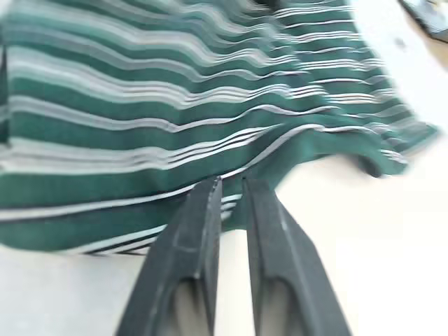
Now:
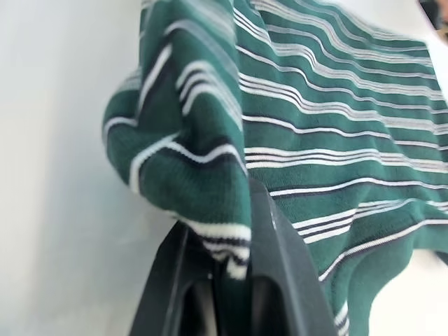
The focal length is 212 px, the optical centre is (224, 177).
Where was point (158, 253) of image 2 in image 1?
on the gripper
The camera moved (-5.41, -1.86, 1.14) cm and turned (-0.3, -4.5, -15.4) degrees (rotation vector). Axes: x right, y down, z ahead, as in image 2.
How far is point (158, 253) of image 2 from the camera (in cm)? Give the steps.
Same point in image 1: it moves with the camera, so can't triangulate
Depth by eye ≈ 5.9 cm
